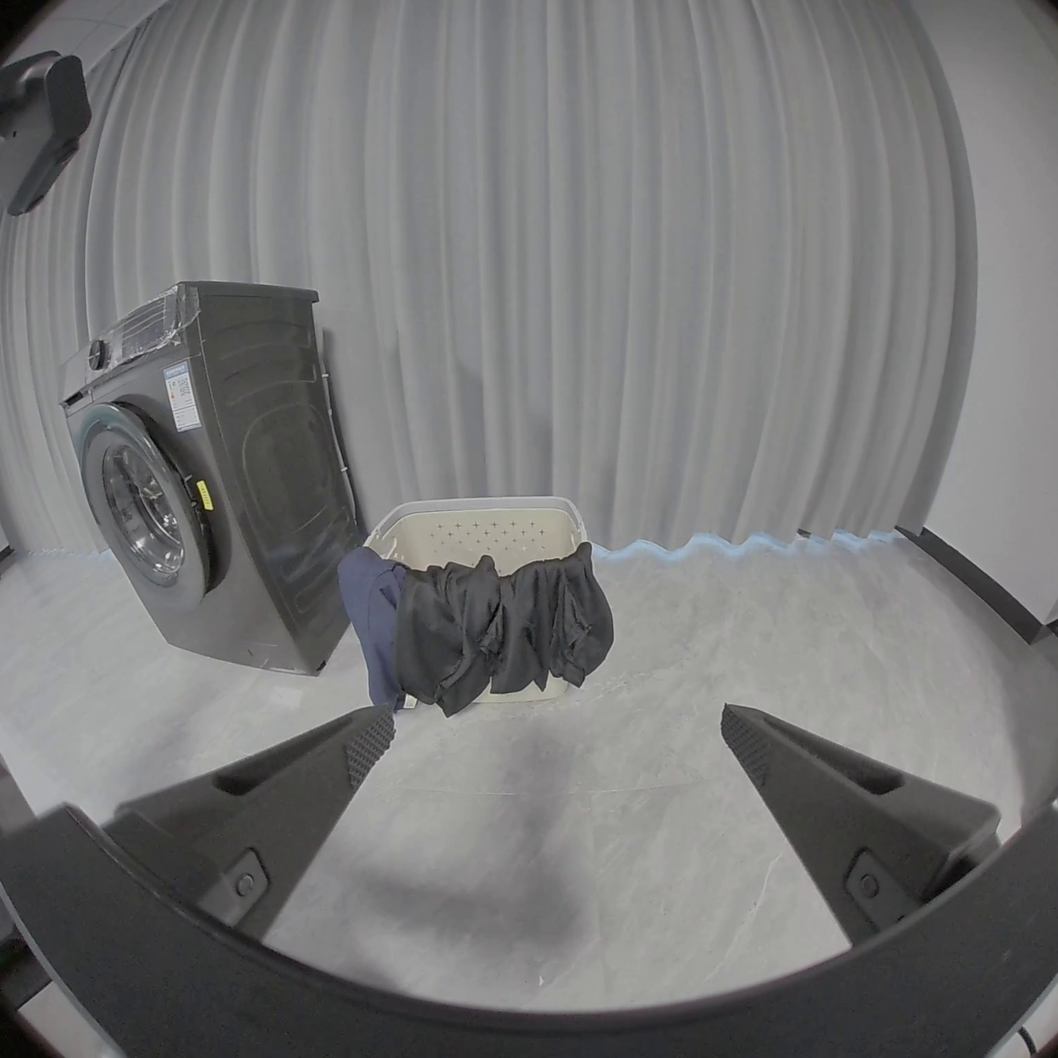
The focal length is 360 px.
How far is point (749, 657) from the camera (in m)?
0.78
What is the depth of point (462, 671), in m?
0.53
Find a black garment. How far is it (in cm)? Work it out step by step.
Pixel: (472, 629)
Edge pixels: (395, 650), (609, 609)
Span in pixels = sqrt((609 - 395)^2 + (650 - 609)^2) = 218 px
Actual span ≈ 33.6 cm
Distance = focal length * actual span / span in pixels = 360 * 33.6 / 218 = 55.5 cm
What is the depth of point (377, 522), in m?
1.12
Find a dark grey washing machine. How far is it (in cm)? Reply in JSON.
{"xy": [242, 369], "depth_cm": 49.3}
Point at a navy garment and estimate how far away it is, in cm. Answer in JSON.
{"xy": [370, 582], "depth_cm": 49.8}
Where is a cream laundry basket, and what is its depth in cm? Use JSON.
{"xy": [522, 530], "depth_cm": 77.1}
